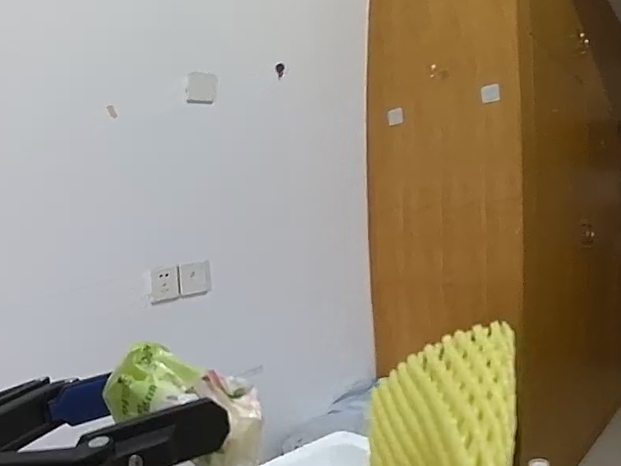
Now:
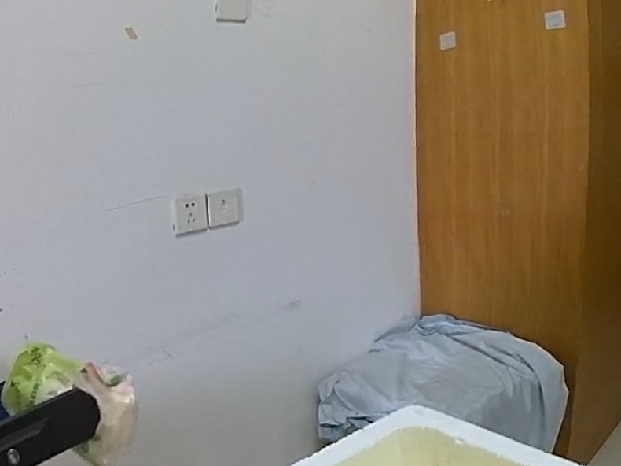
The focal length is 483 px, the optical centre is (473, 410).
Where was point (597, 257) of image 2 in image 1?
[536, 315]
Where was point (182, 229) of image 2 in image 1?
[157, 297]
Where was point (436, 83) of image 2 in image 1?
[385, 157]
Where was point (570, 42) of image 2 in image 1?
[503, 114]
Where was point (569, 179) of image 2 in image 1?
[505, 244]
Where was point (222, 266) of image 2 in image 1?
[192, 332]
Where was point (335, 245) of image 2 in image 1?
[294, 314]
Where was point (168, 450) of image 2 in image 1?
out of view
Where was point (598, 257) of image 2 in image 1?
[537, 315]
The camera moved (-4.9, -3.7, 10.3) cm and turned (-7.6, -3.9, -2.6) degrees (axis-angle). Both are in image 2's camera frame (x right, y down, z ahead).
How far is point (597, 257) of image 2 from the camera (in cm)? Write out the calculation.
Same point in image 1: (536, 315)
Lens distortion: too large to triangulate
Depth by eye ~ 137.2 cm
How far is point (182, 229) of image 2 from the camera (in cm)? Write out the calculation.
Same point in image 1: (157, 297)
Lens distortion: too large to triangulate
Depth by eye ~ 87.1 cm
